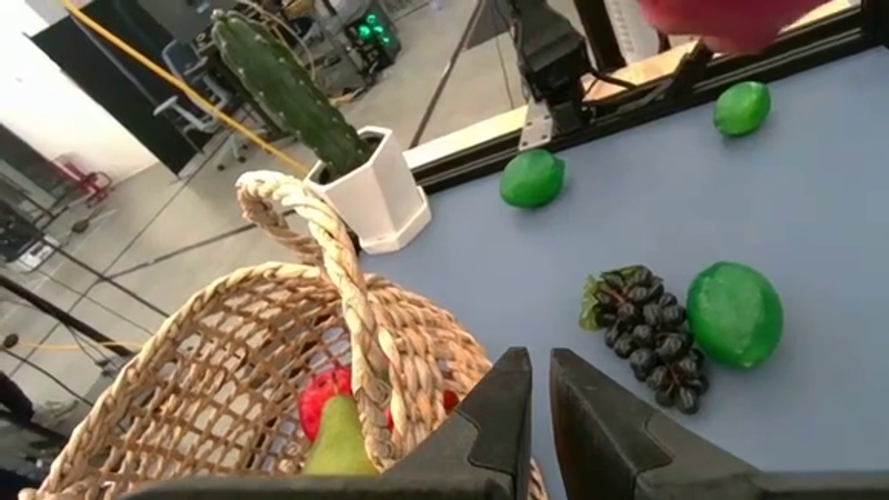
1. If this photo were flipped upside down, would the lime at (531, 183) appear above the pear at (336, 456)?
No
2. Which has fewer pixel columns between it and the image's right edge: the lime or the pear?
The lime
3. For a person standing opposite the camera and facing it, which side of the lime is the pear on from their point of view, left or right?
Right
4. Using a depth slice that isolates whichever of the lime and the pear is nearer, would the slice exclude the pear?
No
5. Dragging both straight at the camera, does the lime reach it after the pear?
Yes
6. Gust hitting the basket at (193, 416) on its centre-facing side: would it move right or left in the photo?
Left
